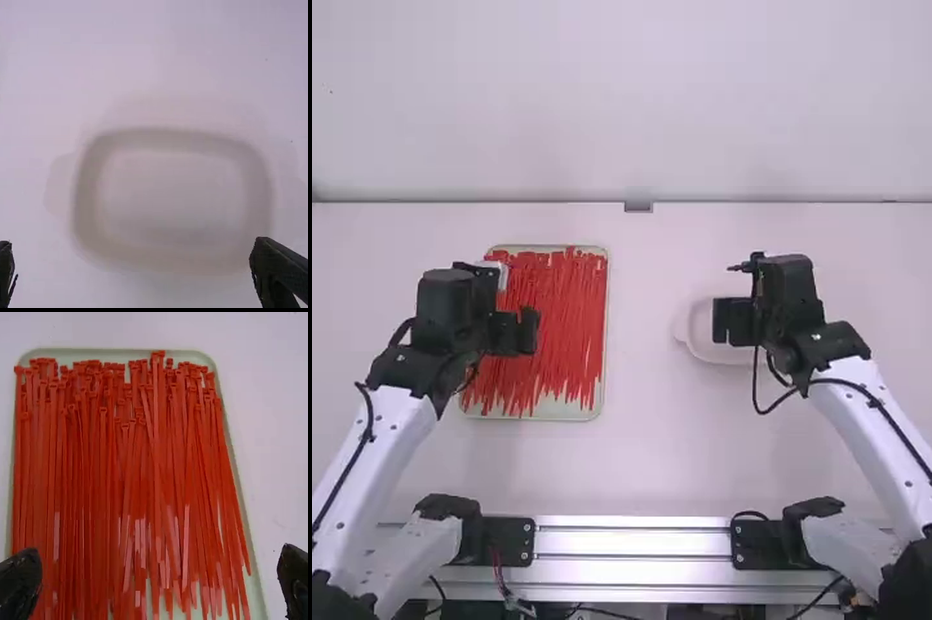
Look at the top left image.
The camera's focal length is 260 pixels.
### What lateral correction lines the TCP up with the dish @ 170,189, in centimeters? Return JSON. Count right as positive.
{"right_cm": 4.0}

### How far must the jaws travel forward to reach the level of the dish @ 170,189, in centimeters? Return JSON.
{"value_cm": 16.5}

